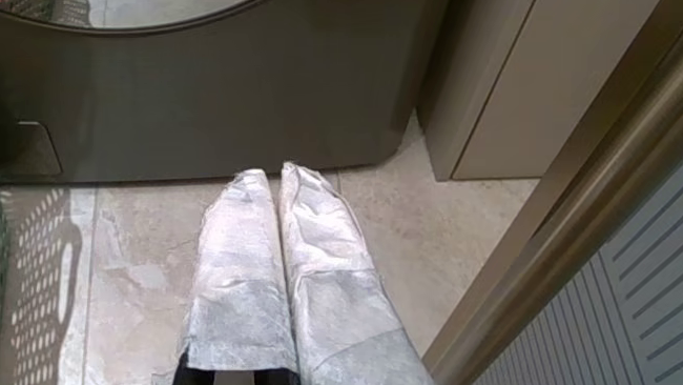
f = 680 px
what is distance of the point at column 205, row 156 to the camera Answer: 86.4 centimetres
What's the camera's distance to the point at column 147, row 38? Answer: 68.2 centimetres
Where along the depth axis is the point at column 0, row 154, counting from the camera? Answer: 81.2 centimetres
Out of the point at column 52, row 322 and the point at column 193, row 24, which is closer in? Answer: the point at column 193, row 24
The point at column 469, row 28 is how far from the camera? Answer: 81.0 centimetres
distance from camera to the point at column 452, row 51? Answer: 86.3 centimetres
